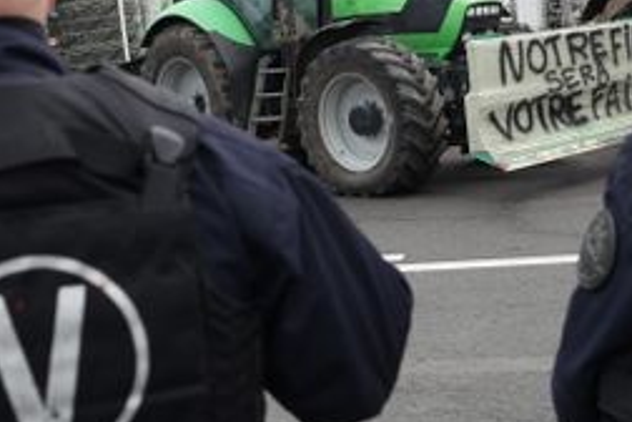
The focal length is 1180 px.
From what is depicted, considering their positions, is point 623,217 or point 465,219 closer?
point 623,217

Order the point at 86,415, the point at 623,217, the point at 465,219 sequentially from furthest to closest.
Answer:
1. the point at 465,219
2. the point at 623,217
3. the point at 86,415

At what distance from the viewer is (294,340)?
1646 mm

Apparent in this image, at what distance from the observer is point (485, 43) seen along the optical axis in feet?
28.6

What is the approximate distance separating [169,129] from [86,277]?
240 mm

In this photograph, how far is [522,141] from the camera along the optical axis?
8981 millimetres

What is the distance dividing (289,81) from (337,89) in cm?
71

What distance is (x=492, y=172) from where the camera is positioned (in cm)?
1055

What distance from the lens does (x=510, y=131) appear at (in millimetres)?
8909

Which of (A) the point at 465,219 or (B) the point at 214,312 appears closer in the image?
(B) the point at 214,312

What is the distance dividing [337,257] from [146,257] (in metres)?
0.33

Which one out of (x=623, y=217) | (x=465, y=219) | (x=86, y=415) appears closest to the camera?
(x=86, y=415)

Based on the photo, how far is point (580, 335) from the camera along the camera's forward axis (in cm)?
181

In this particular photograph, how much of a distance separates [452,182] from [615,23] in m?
1.87

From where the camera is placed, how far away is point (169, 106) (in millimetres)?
1629

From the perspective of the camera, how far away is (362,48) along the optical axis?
8.99 meters

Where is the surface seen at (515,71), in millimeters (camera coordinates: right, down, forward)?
(1492, -1045, 8889)

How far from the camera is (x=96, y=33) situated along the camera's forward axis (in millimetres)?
21370

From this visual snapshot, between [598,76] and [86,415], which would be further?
[598,76]

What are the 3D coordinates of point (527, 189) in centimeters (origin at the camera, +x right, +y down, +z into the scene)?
(165, -17, 935)

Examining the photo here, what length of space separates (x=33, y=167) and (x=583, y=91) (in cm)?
837

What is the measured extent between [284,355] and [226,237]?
204mm

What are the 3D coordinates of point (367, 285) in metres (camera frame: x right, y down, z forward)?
(0.07, 0.11, 1.74)
